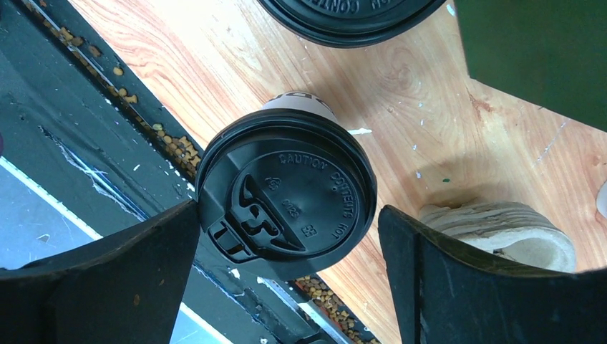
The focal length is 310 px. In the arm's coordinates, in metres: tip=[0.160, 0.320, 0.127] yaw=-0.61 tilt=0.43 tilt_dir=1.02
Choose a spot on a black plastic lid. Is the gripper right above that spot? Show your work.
Black plastic lid: pixel (287, 184)
Spot straight below the gripper: (288, 207)
Error right in the image ≈ 0.001 m
Error up in the image ≈ 0.018 m
Image right, in the arm's axes = (cos(yaw), sin(yaw)) = (cos(-0.61), sin(-0.61)) = (0.820, -0.573)
Image up, in the arm's axes = (-sin(yaw), cos(yaw)) = (0.573, 0.820)
Move = error right × image right + error up × image up = 0.001 × (0.820, -0.573) + 0.018 × (0.573, 0.820) = (0.011, 0.014) m
Goal = tip + move = (0.160, 0.320) + (0.011, 0.014) = (0.171, 0.334) m
Length of the move = √(0.011² + 0.014²) = 0.018 m
Lined up (within 0.02 m)? 0.018 < 0.02, so yes
